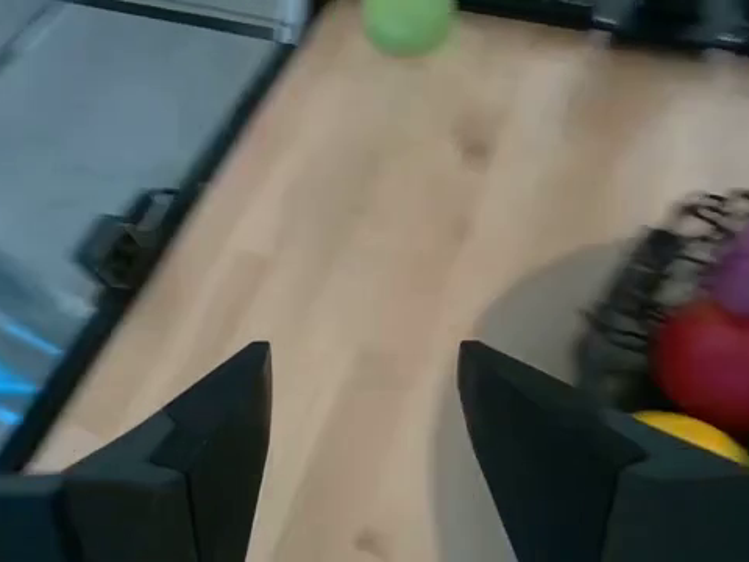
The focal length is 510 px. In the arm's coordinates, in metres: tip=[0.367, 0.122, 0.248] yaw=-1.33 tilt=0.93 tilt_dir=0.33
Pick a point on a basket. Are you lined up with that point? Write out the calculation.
Basket: at (738, 319)
Where the gripper would land if lowered straight down: (385, 517)
Offset right in the image ≈ 0.200 m
Offset up in the image ≈ 0.086 m
Image right, in the arm's axes = (cos(yaw), sin(yaw)) = (cos(-1.33), sin(-1.33)) = (0.238, -0.971)
Image up, in the arm's axes = (-sin(yaw), cos(yaw)) = (0.971, 0.238)
Move = offset right · image right + offset up · image up = 0.200 · (0.238, -0.971) + 0.086 · (0.971, 0.238) = (0.131, -0.174) m
New position = tip + move = (0.367, 0.122) + (0.131, -0.174) = (0.498, -0.052) m
Distance to move = √(0.131² + (-0.174)²) = 0.218 m
Lined up (within 0.02 m)? 0.218 ≥ 0.02, so no
